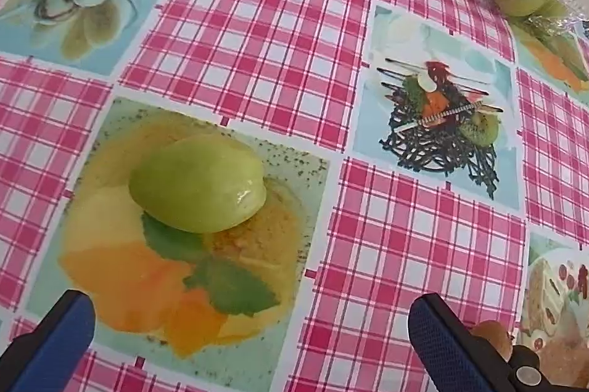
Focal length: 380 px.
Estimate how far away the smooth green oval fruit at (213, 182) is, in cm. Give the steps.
Actual size ≈ 5.2 cm
Opposite edges: (130, 194), (262, 176)
Size in the image = √((262 - 130)² + (194 - 176)²) = 133 px
Depth = focal length · actual size / size in the image = 380 · 5.2 / 133 = 14.9 cm
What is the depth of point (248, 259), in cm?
16.0
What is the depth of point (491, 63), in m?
0.22
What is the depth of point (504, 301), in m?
0.16
